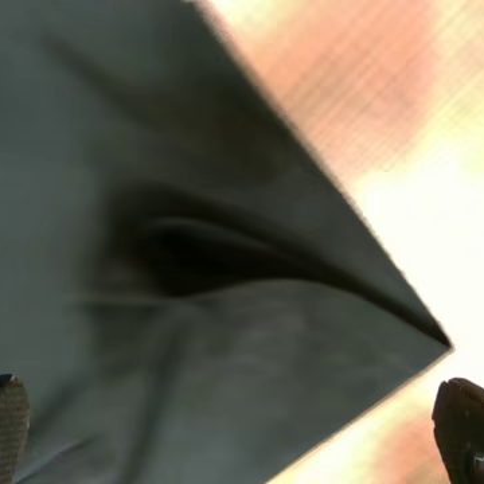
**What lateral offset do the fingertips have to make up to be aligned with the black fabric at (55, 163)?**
Left by 0.064 m

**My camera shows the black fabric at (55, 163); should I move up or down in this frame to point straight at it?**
Up

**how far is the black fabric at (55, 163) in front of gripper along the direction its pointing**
0.084 m

